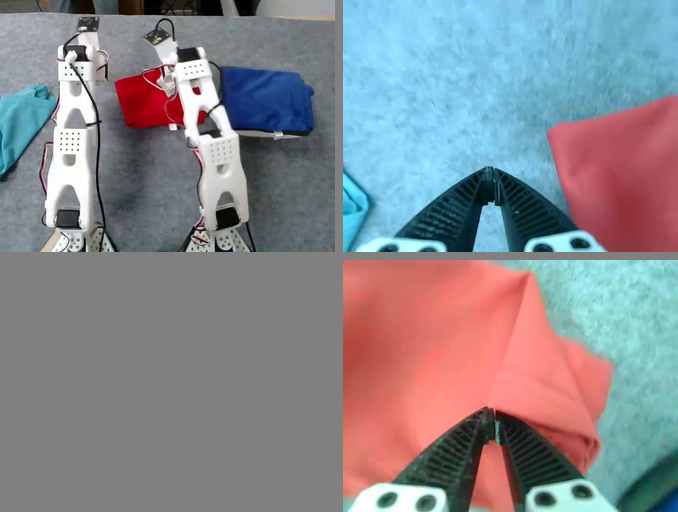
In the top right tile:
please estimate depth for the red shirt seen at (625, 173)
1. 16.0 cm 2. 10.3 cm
1. 16.0 cm
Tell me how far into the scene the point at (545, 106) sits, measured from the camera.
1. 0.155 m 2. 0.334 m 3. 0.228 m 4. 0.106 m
1. 0.155 m
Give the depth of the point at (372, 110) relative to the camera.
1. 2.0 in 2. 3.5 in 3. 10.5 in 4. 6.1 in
4. 6.1 in
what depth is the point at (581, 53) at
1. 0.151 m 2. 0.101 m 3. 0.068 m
1. 0.151 m
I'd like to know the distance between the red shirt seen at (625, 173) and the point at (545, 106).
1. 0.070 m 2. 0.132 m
1. 0.070 m
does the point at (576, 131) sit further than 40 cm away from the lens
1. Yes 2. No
2. No
